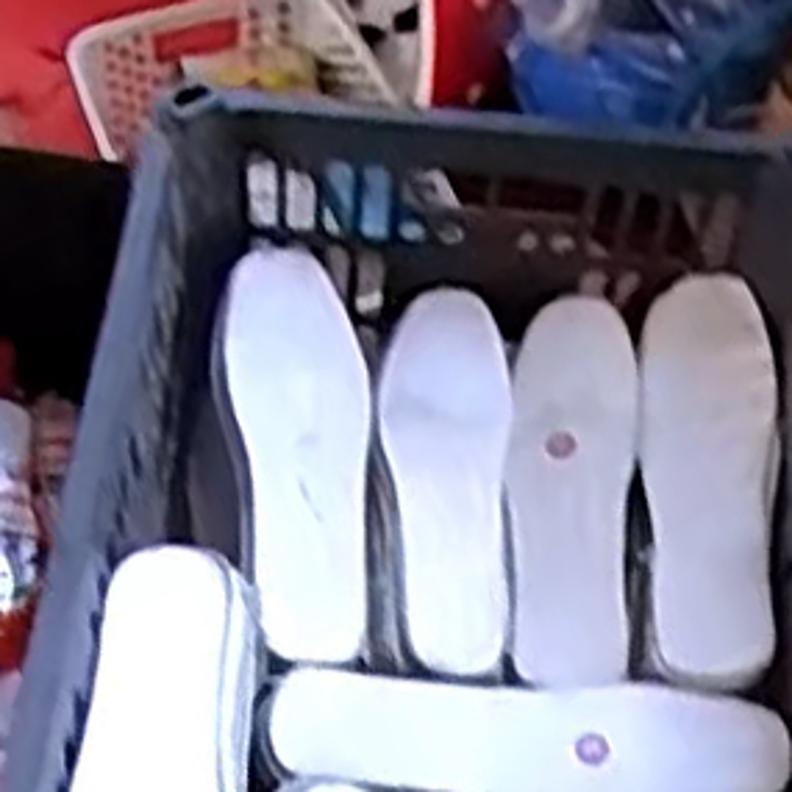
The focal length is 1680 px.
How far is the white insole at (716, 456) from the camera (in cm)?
84.1
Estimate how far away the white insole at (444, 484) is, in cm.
84.6
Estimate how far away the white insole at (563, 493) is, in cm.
85.7
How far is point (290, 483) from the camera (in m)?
0.822
